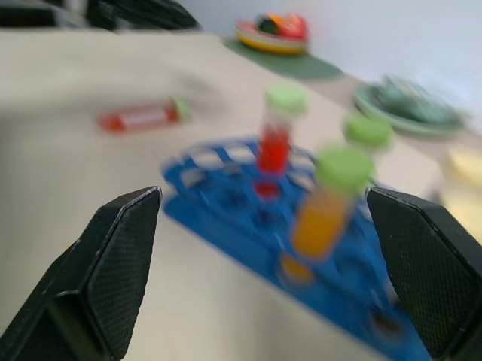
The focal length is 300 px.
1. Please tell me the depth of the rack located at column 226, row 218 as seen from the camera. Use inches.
9.0 in
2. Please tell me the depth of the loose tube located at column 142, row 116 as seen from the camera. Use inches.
15.0 in
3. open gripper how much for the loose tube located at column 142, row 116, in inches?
1.3 in
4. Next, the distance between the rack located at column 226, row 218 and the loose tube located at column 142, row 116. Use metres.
0.219 m
